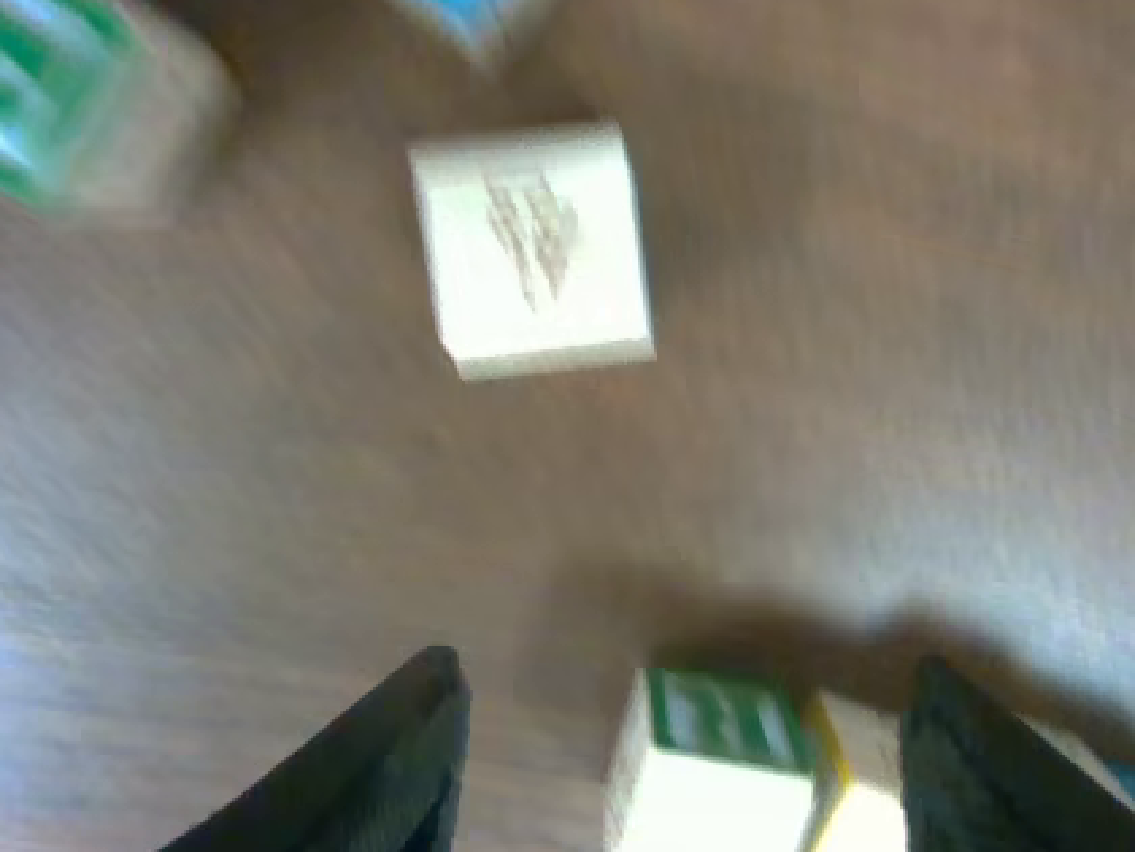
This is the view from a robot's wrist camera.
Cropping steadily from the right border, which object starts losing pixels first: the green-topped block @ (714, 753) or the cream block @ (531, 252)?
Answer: the green-topped block
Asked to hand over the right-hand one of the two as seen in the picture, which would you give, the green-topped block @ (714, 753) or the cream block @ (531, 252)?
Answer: the green-topped block
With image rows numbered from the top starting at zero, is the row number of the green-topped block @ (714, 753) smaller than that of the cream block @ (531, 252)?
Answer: no
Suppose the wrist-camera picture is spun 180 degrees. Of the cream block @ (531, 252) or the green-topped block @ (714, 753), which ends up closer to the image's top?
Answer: the green-topped block
